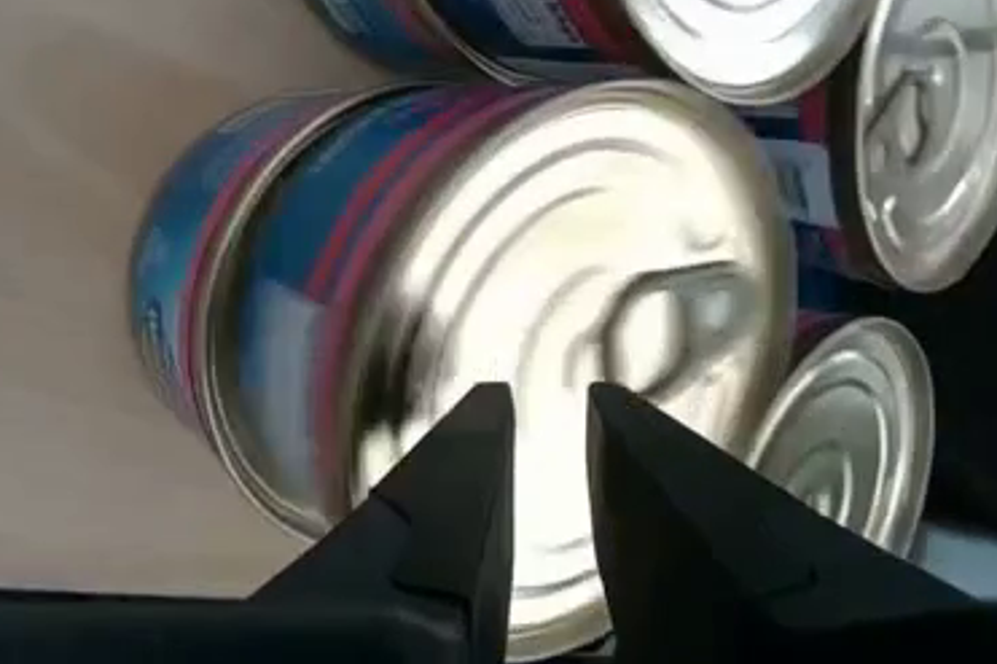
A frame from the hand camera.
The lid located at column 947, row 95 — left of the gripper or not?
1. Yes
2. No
2
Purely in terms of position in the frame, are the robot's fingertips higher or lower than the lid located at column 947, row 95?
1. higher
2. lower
2
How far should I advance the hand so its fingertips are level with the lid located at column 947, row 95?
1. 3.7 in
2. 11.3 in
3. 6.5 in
1
